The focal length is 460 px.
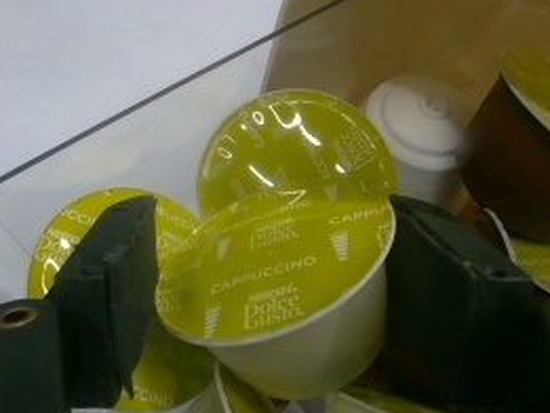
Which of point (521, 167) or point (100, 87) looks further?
point (100, 87)

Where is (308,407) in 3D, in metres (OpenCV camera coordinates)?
(0.013, 0.081, 0.188)

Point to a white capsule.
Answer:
[279, 293]

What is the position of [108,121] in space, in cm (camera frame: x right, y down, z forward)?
(-11.0, -5.6, 29.2)

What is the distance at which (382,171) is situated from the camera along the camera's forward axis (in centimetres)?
11.4

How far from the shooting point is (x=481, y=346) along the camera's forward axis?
0.069m

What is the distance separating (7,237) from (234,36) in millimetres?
247

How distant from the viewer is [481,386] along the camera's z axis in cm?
7.1

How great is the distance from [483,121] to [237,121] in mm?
63

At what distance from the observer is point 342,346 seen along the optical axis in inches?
2.88

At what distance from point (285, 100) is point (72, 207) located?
0.061 metres

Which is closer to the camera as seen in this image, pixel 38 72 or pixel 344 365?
pixel 344 365

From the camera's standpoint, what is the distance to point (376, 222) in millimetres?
80

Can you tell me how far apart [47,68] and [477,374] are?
0.322 meters

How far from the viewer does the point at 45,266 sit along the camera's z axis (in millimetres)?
79

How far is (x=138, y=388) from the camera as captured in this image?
0.090 metres

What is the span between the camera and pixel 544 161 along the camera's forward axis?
0.108m

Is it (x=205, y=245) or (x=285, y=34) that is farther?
(x=285, y=34)
